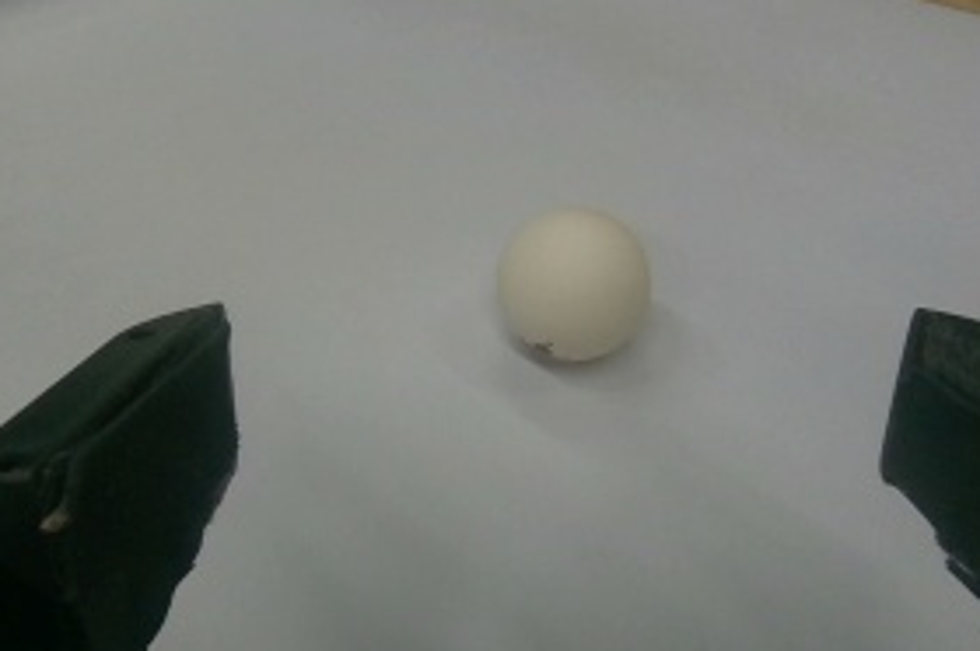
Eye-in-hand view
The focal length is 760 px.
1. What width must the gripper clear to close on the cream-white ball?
roughly 1.5 inches
